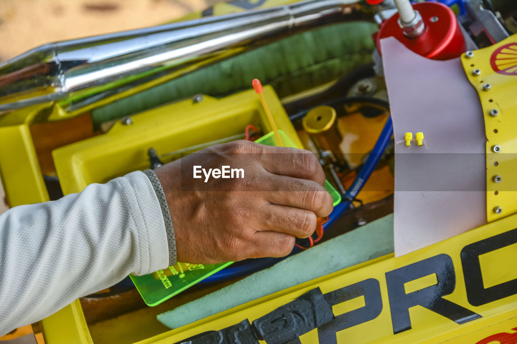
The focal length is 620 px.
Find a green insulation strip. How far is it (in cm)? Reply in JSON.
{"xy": [263, 65], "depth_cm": 59.3}
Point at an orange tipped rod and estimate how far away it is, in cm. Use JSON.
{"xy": [267, 109], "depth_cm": 47.6}
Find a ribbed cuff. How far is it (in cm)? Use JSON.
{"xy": [164, 213], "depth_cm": 42.3}
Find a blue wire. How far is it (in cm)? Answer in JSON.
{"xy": [331, 218], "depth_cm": 48.9}
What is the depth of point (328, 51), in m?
0.596
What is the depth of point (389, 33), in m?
0.511
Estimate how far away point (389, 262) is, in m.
0.450
